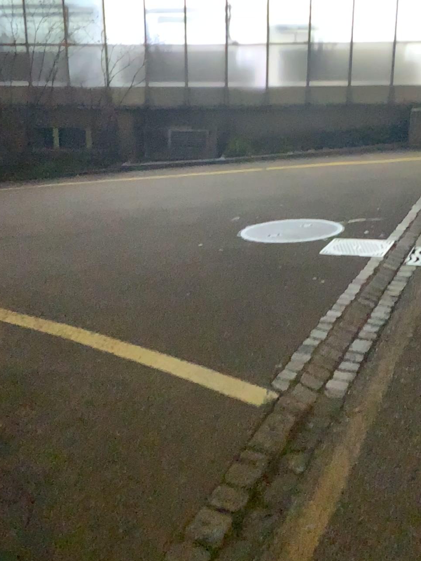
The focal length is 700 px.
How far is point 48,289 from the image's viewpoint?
4.90m

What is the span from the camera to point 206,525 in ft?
7.85

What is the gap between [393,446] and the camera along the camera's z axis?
284cm

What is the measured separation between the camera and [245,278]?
4936mm

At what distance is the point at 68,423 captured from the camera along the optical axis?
3.00 meters

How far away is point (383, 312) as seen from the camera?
4.31 metres

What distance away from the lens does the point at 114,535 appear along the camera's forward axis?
2331mm

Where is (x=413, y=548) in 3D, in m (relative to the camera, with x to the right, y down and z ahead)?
(0.64, 0.84, 2.26)

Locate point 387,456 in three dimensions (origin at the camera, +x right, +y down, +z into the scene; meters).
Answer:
(0.69, 0.68, 2.77)

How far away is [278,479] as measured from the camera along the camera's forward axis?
265 cm

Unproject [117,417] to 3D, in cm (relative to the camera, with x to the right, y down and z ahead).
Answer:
(-40, 59, 305)

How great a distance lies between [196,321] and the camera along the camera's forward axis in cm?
421

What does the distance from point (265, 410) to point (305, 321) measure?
3.65 ft
